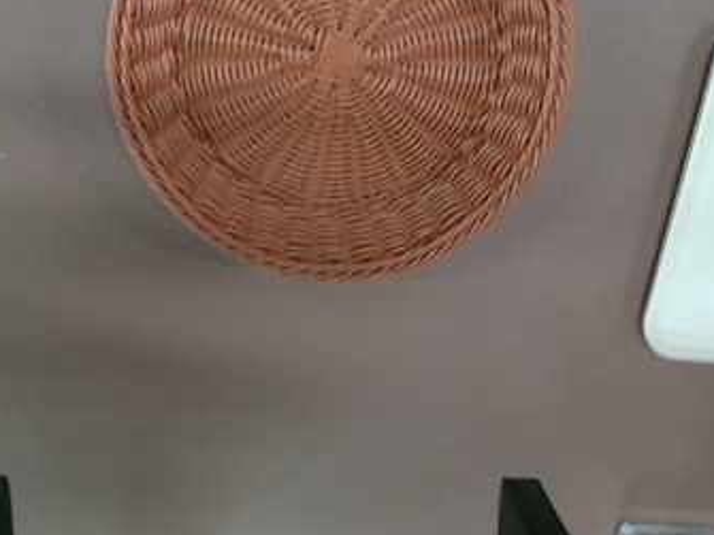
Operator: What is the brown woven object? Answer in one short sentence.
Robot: It is a wicker basket.
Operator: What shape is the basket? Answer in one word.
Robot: Round
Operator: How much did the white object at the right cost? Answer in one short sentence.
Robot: I can't tell its price from the photo.
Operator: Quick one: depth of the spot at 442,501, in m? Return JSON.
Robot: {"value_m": 0.713}
